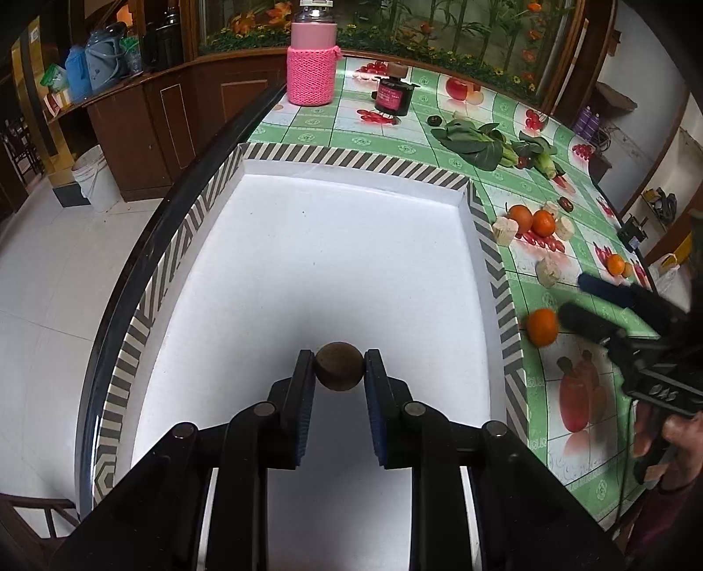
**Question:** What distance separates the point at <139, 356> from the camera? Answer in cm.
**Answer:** 12.2 cm from the camera.

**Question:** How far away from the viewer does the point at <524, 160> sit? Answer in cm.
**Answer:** The point at <524, 160> sits about 33.5 cm away.

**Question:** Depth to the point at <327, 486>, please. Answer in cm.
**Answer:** 11.7 cm, roughly.

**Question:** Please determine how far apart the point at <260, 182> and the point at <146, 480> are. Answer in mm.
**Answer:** About 247 mm, straight-line.

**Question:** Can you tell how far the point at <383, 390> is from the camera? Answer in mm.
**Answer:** Its depth is about 90 mm.

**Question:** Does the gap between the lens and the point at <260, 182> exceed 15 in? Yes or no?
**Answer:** no

